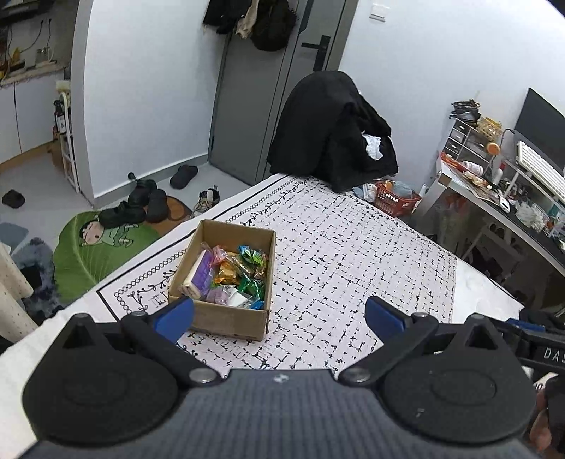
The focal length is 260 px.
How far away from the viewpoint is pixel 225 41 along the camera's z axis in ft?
4.34

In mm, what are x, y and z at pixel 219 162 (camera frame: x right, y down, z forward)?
(-444, -529, 1813)

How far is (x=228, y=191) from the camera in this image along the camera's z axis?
161.8 centimetres

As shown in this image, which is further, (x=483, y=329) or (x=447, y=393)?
(x=483, y=329)

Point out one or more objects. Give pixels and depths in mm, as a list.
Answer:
- open cardboard box (232, 319): 378 mm
- patterned cloth (353, 268): 612 mm
- green mat (95, 254): 978 mm
- red basket (397, 203): 838 mm

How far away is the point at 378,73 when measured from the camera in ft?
3.33

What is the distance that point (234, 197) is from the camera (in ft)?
2.41

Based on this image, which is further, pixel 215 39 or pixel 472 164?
pixel 215 39

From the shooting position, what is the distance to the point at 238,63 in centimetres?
137.4

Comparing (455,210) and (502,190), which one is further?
(455,210)

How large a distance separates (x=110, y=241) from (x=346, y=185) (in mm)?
1069

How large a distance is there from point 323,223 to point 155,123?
3.874ft

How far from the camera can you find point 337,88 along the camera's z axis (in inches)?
29.95

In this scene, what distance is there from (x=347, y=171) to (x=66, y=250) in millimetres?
1282

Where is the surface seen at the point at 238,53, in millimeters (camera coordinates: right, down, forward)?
(-265, -1136, 1339)

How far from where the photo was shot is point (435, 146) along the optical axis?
1016 mm

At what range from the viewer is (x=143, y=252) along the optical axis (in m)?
0.51

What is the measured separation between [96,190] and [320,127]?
3.939 feet
